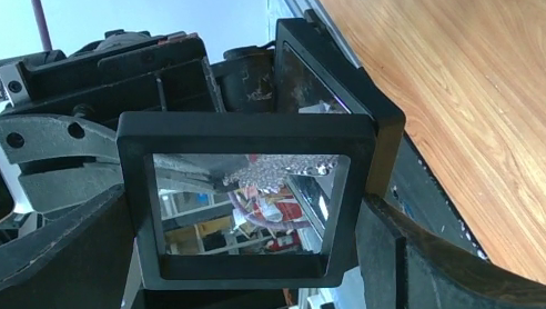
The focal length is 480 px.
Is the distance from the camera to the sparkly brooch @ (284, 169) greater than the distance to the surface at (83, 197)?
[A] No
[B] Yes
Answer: A
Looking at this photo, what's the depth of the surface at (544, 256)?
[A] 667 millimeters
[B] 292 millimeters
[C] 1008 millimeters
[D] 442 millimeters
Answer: B
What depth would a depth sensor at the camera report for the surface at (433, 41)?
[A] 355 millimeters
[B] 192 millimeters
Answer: A
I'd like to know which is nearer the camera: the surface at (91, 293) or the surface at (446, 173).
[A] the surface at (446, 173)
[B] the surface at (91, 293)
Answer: B
